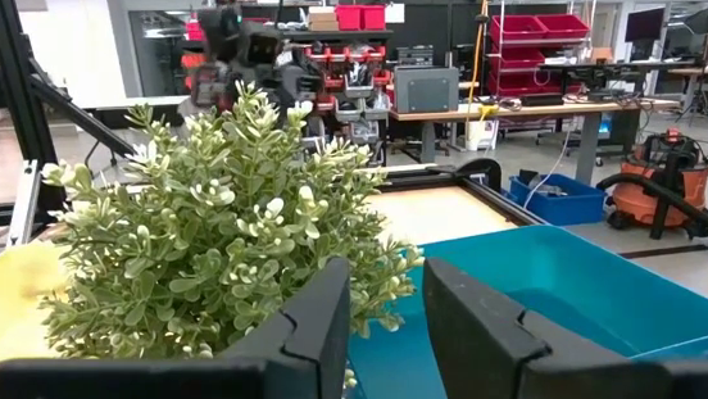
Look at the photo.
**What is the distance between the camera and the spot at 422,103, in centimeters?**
210.1 cm.

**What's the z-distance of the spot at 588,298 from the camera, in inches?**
15.2 in.

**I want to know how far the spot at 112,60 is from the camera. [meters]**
4.144 m.

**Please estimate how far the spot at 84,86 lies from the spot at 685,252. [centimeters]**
509.6 cm.

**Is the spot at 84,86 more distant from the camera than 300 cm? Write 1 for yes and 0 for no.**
1

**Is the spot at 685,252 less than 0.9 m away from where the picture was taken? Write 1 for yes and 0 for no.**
0

